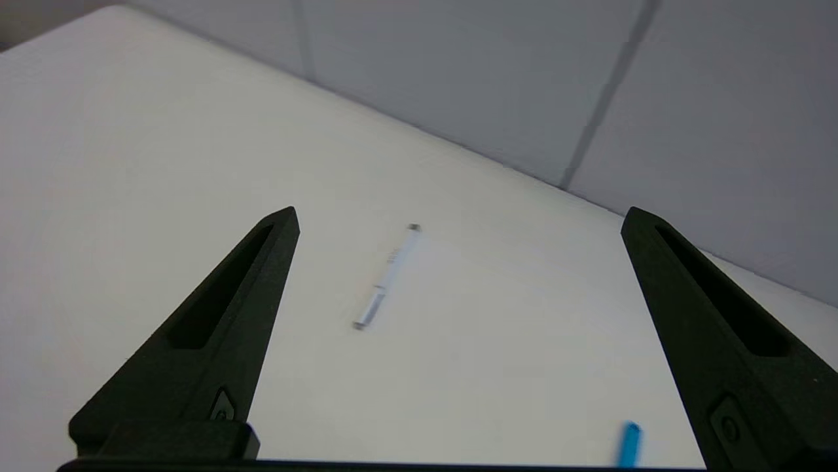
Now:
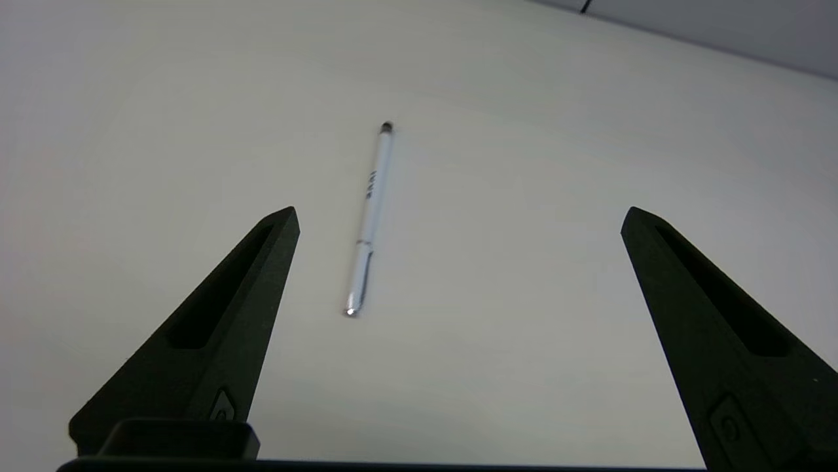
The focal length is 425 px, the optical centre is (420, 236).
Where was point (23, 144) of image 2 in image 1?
[181, 183]
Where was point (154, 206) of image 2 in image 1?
hidden
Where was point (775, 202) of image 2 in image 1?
hidden
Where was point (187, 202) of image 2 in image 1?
hidden
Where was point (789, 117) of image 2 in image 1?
hidden
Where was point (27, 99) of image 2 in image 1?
[194, 160]
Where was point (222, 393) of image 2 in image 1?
on the gripper
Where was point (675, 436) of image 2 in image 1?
out of view
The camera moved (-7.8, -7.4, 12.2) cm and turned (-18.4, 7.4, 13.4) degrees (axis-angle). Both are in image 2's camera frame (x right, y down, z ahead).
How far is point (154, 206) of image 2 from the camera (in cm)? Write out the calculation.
In image 1: hidden, so can't triangulate
Depth ~ 33.8 cm
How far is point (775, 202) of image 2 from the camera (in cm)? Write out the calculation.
In image 1: hidden, so can't triangulate
Depth ~ 36.1 cm
